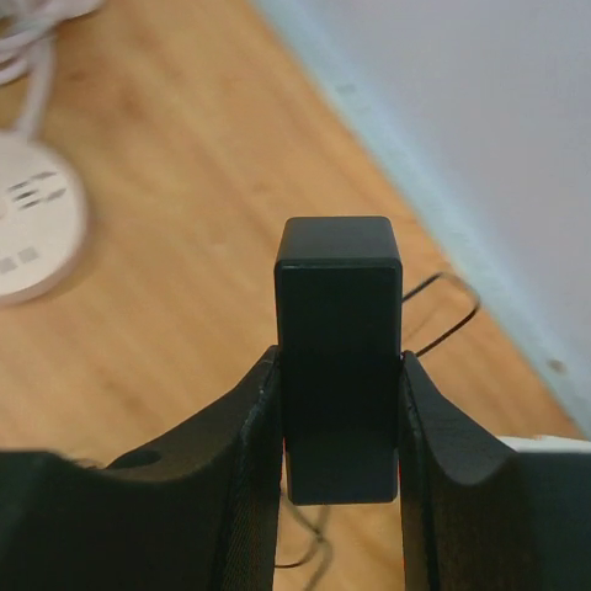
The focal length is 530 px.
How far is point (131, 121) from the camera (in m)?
0.376
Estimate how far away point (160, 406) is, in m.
0.348
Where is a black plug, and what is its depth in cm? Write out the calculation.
Pixel: (336, 320)
Endpoints: (281, 360), (400, 360)
Apparent size = 400 - 281 = 119 px
Physical size ≈ 2.9 cm
Depth = focal length · physical size / apparent size = 530 · 2.9 / 119 = 12.9 cm
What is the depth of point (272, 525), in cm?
12.3
